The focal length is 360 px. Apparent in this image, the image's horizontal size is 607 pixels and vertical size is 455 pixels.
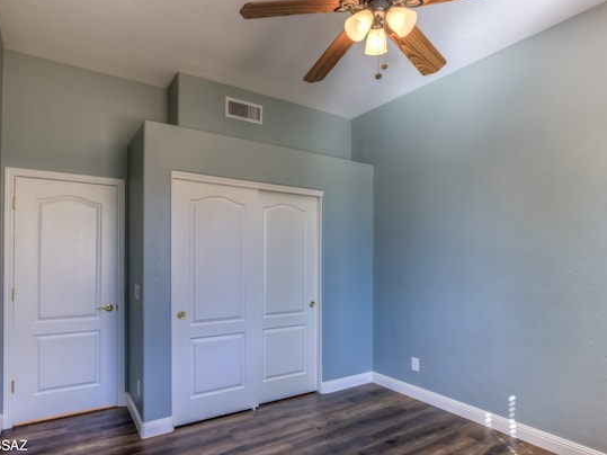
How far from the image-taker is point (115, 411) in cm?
322

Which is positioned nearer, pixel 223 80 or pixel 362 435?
pixel 362 435

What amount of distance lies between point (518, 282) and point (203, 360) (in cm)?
269

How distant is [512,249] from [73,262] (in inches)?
149

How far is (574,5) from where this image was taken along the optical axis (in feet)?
8.47

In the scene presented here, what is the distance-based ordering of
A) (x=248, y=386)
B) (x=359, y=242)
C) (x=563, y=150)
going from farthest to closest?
(x=359, y=242)
(x=248, y=386)
(x=563, y=150)

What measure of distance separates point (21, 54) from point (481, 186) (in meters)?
4.15

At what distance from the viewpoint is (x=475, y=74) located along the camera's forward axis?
330 cm

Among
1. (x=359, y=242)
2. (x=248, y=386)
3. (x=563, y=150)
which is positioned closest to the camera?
(x=563, y=150)

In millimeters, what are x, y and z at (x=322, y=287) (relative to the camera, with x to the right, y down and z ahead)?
(198, 638, 3840)

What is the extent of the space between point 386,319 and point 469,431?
1261 millimetres

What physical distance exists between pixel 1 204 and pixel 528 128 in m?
4.30

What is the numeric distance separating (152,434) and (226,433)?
0.58 meters

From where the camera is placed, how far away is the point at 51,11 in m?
2.55

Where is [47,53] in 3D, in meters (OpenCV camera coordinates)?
(-2.23, -1.51, 3.06)

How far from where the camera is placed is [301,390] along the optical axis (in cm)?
370

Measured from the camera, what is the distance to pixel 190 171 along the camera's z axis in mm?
3055

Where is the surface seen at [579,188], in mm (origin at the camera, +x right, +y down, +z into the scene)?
(1965, -277, 2661)

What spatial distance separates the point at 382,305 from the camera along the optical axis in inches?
159

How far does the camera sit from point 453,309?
339 cm

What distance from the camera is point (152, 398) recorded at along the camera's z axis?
2816mm

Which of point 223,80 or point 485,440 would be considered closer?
point 485,440

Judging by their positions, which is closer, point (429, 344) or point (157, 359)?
point (157, 359)
